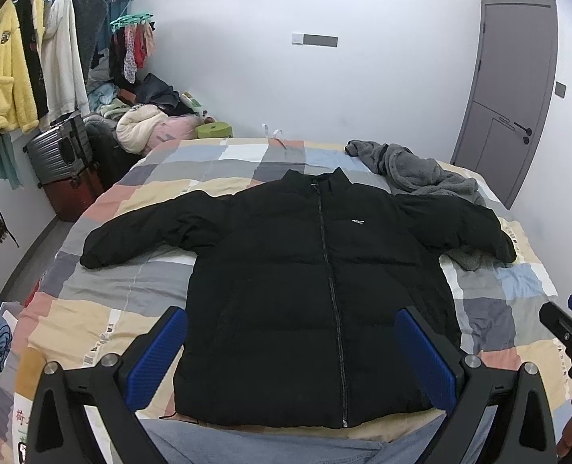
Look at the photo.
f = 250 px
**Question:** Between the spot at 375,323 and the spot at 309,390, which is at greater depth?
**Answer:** The spot at 375,323 is deeper.

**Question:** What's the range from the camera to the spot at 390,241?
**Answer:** It's about 56.0 cm away.

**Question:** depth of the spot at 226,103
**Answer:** Close to 180.7 cm.

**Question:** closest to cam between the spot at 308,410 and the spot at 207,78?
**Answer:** The spot at 308,410 is the nearer one.

